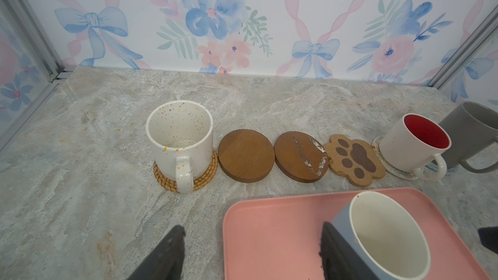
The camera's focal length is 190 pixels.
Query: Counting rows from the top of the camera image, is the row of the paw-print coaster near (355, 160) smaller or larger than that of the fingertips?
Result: smaller
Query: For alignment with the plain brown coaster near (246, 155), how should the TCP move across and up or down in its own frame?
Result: 0.01 metres left, then 0.12 metres down
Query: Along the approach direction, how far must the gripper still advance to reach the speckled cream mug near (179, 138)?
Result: 0.23 metres
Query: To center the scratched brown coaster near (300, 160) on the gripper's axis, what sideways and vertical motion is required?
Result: 0.10 metres right, then 0.14 metres down
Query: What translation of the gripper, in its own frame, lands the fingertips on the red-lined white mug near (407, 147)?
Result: 0.30 metres right, then 0.11 metres down, then 0.24 metres forward
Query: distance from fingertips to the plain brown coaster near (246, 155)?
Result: 0.26 metres
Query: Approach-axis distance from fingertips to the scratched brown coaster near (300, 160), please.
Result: 0.24 metres
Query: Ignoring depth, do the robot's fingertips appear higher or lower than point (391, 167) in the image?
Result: lower
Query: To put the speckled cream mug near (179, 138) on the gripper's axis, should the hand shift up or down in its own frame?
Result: down
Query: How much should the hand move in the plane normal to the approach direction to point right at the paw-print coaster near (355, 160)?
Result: 0.22 metres right, then 0.16 metres down
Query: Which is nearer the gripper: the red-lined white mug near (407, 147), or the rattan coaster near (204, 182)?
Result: the rattan coaster
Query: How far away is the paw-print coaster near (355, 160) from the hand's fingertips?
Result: 0.37 metres
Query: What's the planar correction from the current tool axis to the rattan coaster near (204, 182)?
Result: 0.08 metres left, then 0.14 metres down
